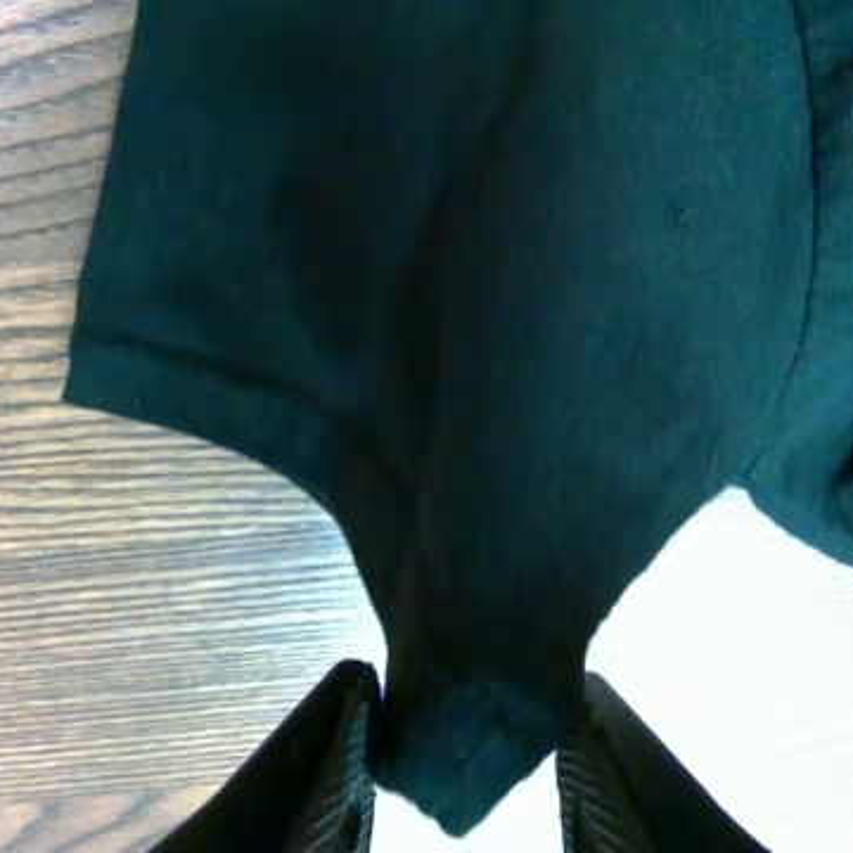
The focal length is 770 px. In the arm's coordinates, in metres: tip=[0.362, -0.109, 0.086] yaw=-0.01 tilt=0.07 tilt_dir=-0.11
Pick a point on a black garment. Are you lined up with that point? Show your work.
Black garment: pixel (558, 261)
Going straight down, the gripper lands at: (451, 500)
Error right in the image ≈ 0.021 m
Error up in the image ≈ 0.036 m
Image right, in the arm's axes = (cos(yaw), sin(yaw)) = (cos(-0.01), sin(-0.01)) = (1.000, -0.010)
Image up, in the arm's axes = (-sin(yaw), cos(yaw)) = (0.010, 1.000)
Move = error right × image right + error up × image up = 0.021 × (1.000, -0.010) + 0.036 × (0.010, 1.000) = (0.021, 0.036) m
New position = tip + move = (0.362, -0.109) + (0.021, 0.036) = (0.383, -0.073) m
Length of the move = √(0.021² + 0.036²) = 0.042 m
Lined up (within 0.02 m)? 0.042 ≥ 0.02, so no
